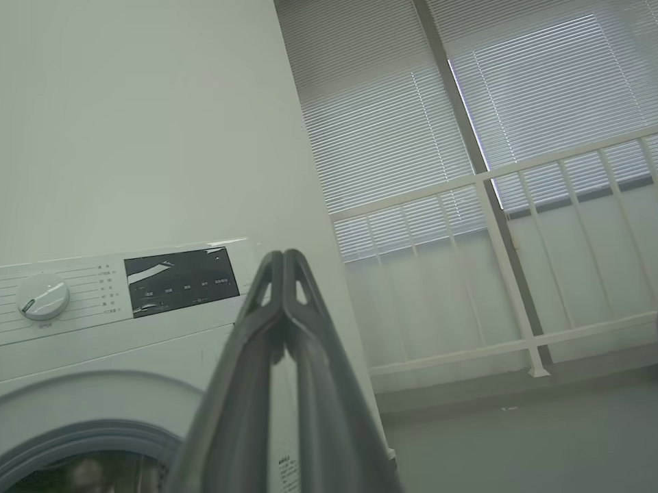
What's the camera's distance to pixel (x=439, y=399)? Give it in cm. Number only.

165.0

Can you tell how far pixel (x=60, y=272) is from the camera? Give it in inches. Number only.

15.1

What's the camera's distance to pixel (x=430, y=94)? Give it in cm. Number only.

160.6

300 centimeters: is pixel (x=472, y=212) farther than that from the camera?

nope

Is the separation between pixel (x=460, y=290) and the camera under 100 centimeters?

nope

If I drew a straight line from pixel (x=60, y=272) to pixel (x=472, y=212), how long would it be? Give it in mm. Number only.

1646

